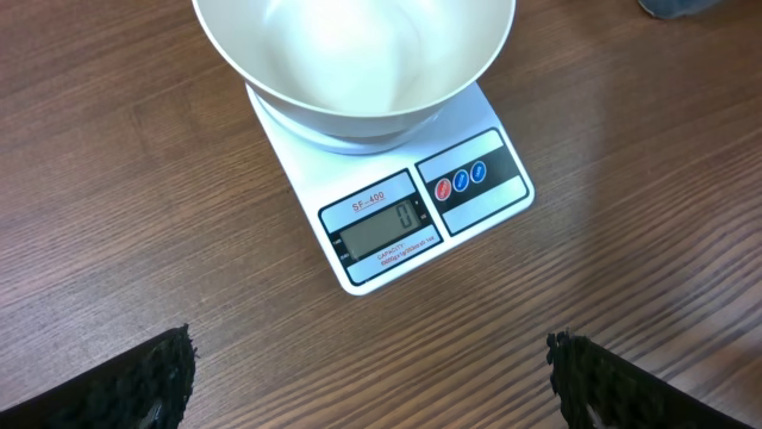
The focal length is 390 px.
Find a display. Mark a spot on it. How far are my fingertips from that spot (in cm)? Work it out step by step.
Where the fingertips would meet: pixel (377, 352), depth ≈ 9.5 cm
Display: pixel (395, 221), depth ≈ 25.6 cm
Forward = object depth − fingertip depth = 25.6 − 9.5 = 16.1 cm
Right of the fingertips ≈ 1.0 cm
Down from the fingertips ≈ -3.0 cm
Total distance = √(forward² + right² + down²) = √(16.1² + 1.0² + (-3.0)²) = 16.4 cm
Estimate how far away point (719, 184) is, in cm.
31.1
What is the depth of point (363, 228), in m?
0.25
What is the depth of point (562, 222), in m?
0.29
